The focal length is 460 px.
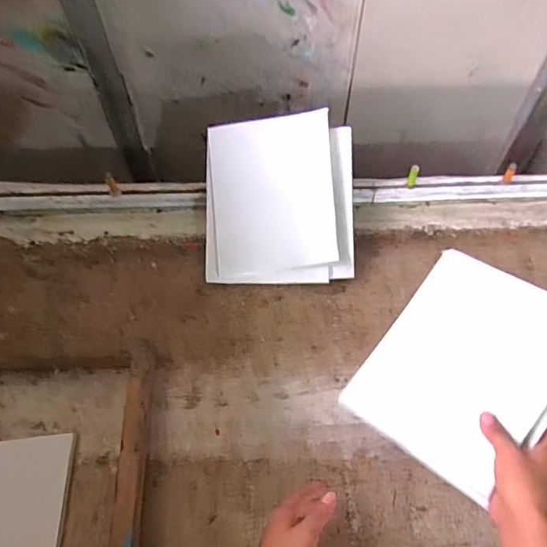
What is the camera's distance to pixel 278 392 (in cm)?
70.6

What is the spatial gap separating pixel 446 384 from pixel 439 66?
863mm

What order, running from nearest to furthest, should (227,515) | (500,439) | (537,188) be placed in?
(500,439) → (227,515) → (537,188)

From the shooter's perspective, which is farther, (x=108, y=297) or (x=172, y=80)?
(x=172, y=80)

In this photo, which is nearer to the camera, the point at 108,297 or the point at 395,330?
the point at 395,330

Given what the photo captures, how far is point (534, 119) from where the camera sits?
118.1 centimetres

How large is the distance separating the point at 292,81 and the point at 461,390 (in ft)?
2.716

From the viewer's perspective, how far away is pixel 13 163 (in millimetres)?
1276

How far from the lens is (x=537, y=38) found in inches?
41.36

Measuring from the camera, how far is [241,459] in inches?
25.48

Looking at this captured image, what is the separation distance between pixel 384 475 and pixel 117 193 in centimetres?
67.4

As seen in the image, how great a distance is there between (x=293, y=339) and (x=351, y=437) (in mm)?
185

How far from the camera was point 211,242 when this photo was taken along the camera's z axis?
810 mm

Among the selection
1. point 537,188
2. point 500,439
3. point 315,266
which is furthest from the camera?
point 537,188

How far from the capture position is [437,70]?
1.162 meters

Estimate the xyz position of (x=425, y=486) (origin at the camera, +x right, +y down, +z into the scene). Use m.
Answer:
(0.216, 0.303, 0.617)

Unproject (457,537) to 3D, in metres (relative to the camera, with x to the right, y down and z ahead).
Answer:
(0.250, 0.357, 0.581)

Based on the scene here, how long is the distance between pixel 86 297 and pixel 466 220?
0.704m

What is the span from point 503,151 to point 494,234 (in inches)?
20.19

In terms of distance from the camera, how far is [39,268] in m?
0.817

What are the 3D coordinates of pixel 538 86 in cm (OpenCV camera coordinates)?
(61.7, -42.5, 112.5)

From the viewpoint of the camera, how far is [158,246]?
855mm

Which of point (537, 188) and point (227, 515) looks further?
point (537, 188)
